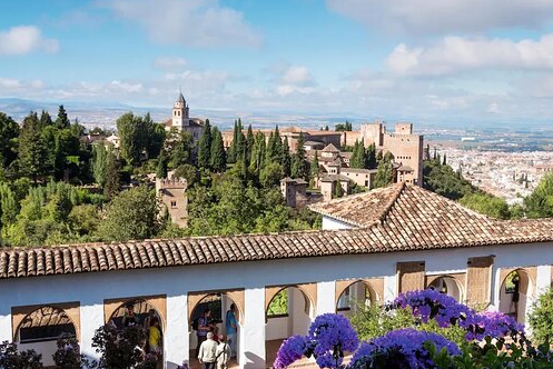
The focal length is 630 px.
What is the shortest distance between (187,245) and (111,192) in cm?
5617

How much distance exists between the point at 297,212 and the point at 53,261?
169 ft

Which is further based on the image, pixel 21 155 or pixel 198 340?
pixel 21 155

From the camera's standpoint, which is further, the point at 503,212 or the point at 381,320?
the point at 503,212

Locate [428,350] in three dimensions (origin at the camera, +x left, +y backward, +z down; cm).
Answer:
(-91, -373, 100)

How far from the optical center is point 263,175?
78.9m

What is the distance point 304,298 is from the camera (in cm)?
1457

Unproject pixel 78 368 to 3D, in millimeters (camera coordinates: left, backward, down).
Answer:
(1558, -4882, 1449)

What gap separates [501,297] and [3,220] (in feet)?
134

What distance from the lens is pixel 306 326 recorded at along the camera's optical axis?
14.5 m

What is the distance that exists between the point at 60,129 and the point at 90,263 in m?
71.7

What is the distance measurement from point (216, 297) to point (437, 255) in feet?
19.6

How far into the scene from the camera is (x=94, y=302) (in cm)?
1129

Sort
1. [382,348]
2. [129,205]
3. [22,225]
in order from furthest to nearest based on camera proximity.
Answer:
1. [22,225]
2. [129,205]
3. [382,348]

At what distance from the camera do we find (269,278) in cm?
1244

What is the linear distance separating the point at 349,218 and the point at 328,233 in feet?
5.72

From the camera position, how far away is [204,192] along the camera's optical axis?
2019 inches

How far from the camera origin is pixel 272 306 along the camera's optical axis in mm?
16808

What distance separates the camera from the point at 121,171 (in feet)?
254

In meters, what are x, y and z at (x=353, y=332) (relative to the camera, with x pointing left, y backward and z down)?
(-0.55, -4.46, 1.07)

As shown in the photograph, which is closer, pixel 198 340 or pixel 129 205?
pixel 198 340

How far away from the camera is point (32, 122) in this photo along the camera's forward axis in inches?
2782

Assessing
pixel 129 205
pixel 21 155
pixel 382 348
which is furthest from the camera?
pixel 21 155
